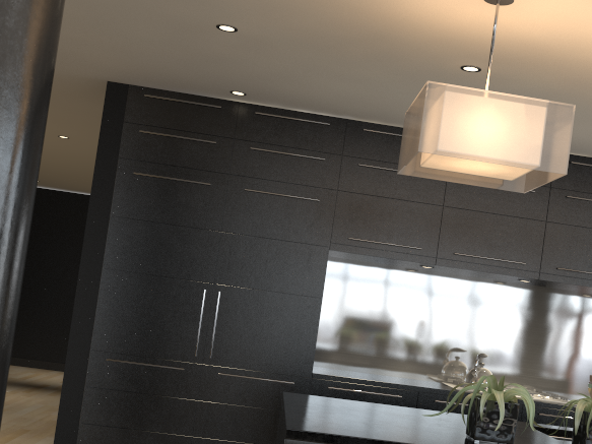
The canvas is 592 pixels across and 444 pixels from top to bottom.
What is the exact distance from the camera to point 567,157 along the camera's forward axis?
124 inches

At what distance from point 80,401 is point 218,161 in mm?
1782

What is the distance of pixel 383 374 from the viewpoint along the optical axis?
21.4ft

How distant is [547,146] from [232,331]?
10.3ft

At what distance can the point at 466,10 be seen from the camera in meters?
3.68

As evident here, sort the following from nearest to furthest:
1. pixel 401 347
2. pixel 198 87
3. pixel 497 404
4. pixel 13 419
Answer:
pixel 497 404, pixel 198 87, pixel 401 347, pixel 13 419

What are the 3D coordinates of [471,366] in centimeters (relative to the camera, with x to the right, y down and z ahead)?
(131, 107, 655)

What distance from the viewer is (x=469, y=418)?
310cm

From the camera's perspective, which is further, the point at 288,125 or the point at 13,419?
the point at 13,419

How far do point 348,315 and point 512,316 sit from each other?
4.05 feet

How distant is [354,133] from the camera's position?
599 cm

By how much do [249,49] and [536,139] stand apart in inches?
79.8

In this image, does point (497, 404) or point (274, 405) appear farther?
point (274, 405)

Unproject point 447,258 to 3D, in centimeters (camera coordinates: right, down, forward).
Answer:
(101, 24, 593)

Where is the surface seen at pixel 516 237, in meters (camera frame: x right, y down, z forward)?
(1.49, 0.10, 5.95)

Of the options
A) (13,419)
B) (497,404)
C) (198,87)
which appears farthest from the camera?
(13,419)

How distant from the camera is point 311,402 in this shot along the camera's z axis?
361 centimetres

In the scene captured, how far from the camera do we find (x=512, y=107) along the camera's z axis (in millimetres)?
3167

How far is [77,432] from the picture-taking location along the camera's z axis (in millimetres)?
5790

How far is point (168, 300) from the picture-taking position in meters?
5.86

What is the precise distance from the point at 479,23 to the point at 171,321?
298cm

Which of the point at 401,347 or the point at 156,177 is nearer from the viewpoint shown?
the point at 156,177

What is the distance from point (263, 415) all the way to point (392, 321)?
4.29ft
